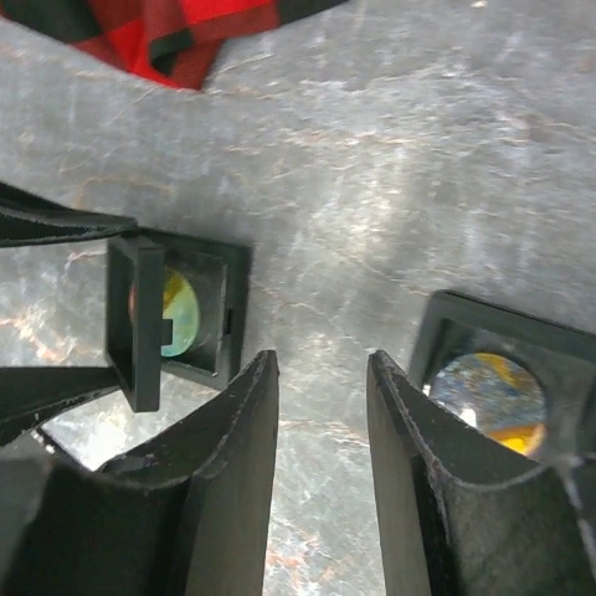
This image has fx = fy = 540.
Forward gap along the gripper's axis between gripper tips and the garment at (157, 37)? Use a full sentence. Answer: The garment lies ahead of the gripper tips, along the gripper axis, by 14.8 cm.
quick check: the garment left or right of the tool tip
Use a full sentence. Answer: The lateral correction needed for the garment is to the left.
